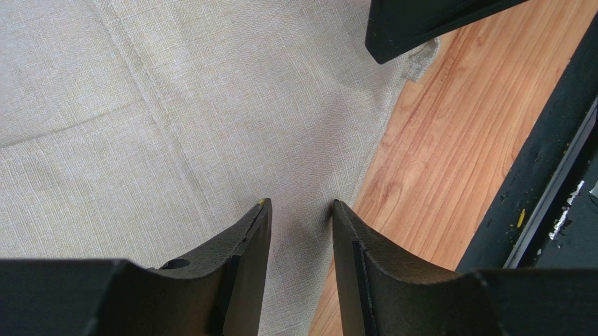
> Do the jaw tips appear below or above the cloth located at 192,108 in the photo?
below
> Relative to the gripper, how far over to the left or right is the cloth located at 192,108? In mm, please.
65mm to the left
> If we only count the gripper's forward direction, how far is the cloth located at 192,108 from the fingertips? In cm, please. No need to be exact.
~6cm
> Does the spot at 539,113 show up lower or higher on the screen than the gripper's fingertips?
higher
